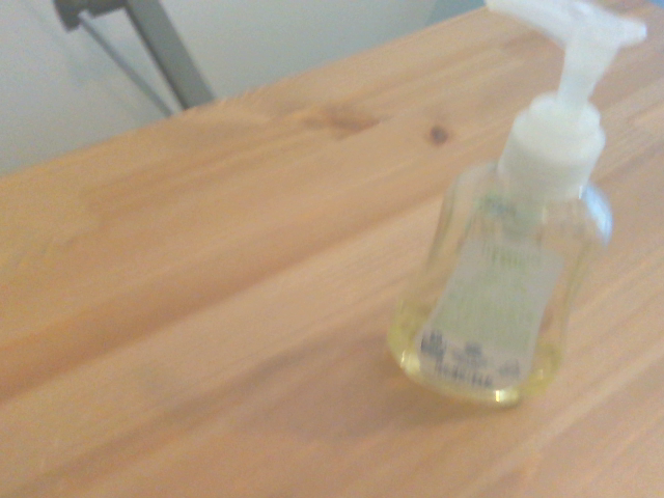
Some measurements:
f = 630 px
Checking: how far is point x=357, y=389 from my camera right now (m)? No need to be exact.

Estimated at 0.30 metres.

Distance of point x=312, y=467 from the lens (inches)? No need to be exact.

Around 11 inches.

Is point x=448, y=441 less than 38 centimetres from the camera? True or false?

true

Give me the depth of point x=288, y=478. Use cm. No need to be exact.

Estimated at 27 centimetres.

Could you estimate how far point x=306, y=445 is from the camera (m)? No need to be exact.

I'd estimate 0.28 metres.

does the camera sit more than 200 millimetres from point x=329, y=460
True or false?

true

